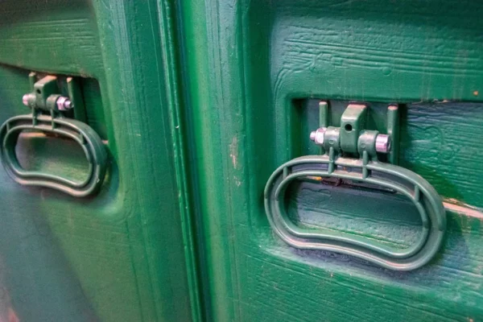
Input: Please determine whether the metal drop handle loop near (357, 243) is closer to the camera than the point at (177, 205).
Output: Yes
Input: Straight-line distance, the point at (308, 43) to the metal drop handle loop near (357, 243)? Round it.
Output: That's roughly 14 centimetres.
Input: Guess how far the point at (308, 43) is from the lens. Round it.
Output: Around 50 centimetres.
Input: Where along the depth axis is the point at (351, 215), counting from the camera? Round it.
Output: Around 53 centimetres.
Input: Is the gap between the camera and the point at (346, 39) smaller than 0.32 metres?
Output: No
